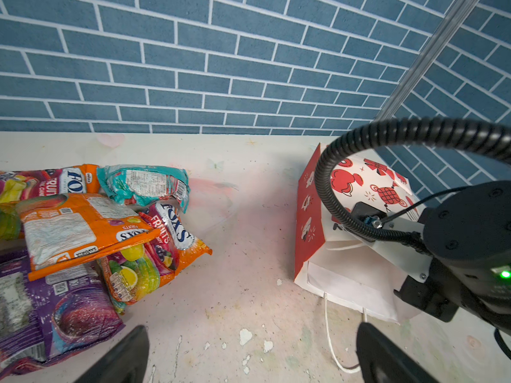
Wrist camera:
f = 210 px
[request] Which way across the photo must the purple packet at (x=52, y=308) be dragged so that it reaches the teal packet at (x=145, y=183)? Answer right or left.
[reply] Right.
[request] Considering only the image's vertical axis, to reach the teal packet at (x=145, y=183), which way does the purple packet at (x=52, y=308) need to move?
[reply] Up.
